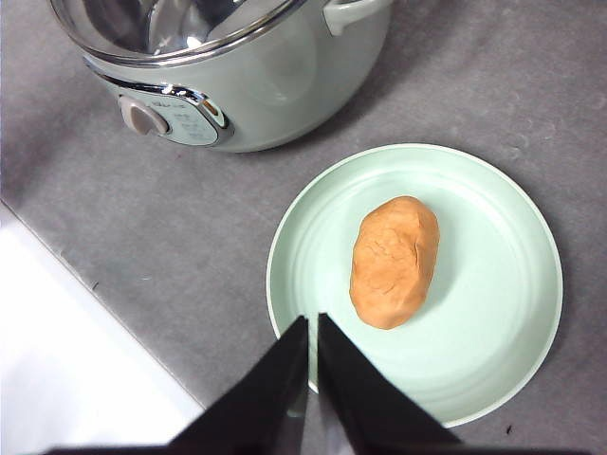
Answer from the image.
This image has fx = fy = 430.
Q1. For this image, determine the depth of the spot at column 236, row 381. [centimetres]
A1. approximately 33.2 cm

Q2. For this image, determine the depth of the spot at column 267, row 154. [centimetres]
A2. approximately 38.6 cm

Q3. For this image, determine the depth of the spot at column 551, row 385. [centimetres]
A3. approximately 28.1 cm

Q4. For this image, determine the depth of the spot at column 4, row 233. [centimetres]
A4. approximately 43.5 cm

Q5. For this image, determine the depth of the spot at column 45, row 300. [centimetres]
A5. approximately 39.8 cm

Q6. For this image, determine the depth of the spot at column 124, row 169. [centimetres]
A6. approximately 42.0 cm

